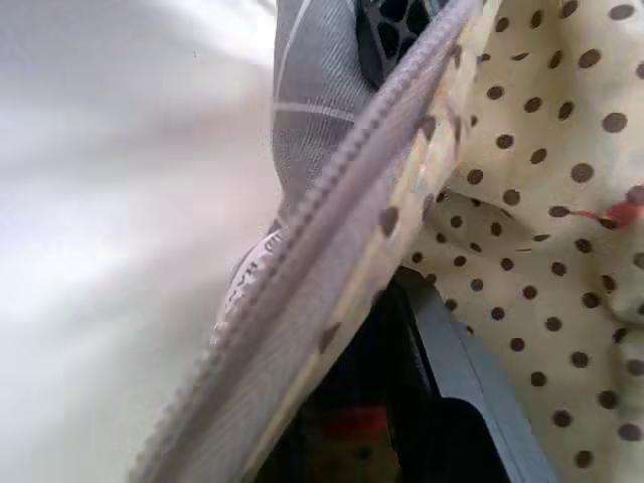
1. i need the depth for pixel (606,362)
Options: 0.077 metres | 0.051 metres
0.077 metres
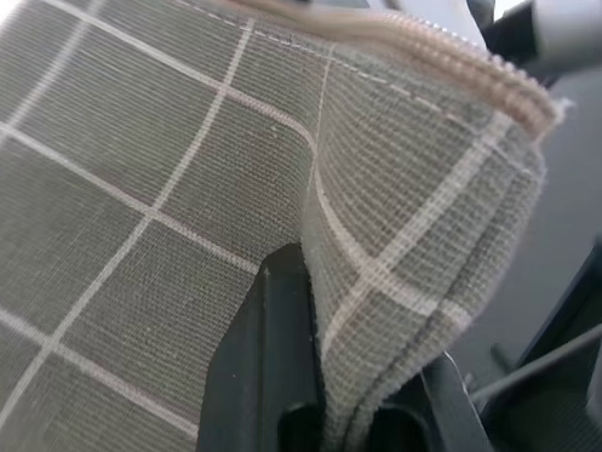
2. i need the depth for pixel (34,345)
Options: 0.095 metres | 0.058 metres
0.095 metres
